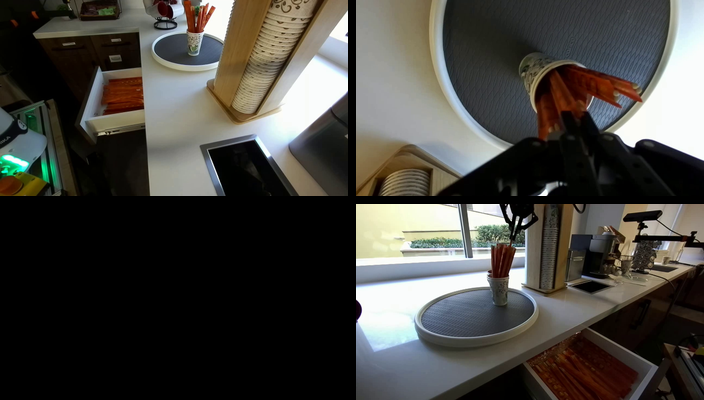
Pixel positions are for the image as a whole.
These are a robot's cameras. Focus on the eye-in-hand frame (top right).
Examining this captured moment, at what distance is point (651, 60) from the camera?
49.6 cm

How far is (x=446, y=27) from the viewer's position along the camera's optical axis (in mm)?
364

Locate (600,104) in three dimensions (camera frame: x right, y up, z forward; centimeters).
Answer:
(14.2, -1.3, 49.4)

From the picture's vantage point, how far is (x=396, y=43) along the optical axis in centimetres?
36.6

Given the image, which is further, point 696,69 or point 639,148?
point 696,69

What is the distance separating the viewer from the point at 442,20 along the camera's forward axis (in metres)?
0.355

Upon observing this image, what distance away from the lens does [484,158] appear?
489 millimetres

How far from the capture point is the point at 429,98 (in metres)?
0.411

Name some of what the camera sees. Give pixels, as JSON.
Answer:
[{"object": "cup", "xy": [536, 68]}]

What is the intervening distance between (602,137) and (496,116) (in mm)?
327

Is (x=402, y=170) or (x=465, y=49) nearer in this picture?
(x=465, y=49)

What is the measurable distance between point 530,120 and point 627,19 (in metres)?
0.255

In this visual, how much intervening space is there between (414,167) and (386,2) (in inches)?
10.31

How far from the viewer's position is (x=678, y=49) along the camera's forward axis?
531 mm

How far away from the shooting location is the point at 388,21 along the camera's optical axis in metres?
0.352

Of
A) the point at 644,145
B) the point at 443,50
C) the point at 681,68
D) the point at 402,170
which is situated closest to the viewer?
the point at 644,145

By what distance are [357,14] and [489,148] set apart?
0.988ft

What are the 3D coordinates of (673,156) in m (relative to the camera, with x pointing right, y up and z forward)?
(0.064, -0.027, 0.109)
